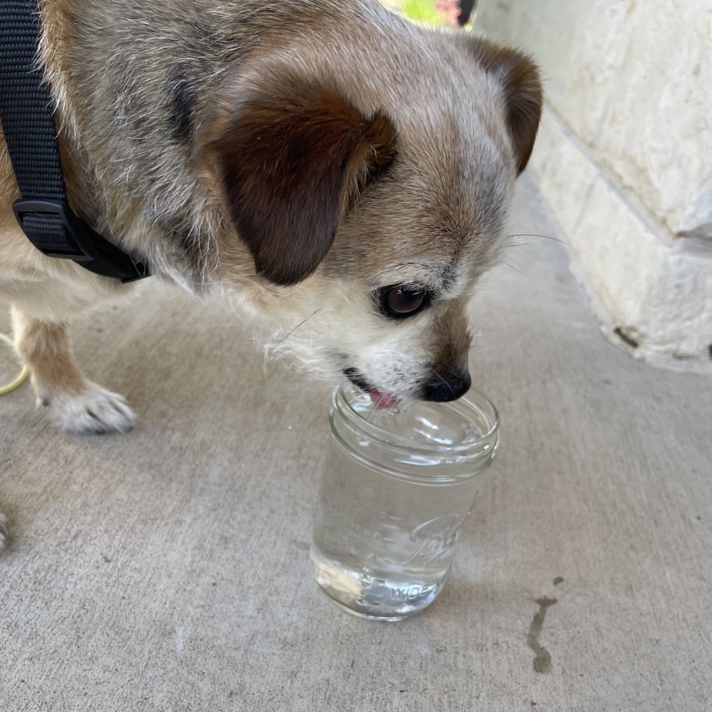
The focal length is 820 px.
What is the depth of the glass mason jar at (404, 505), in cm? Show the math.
Opposite edges: (404, 406), (404, 618)
Actual size ≈ 12.4 cm
Size in pixels = 618 - 406 = 212 px
Distance from the camera = focal length * actual size / size in pixels = 820 * 12.4 / 212 = 48.0 cm
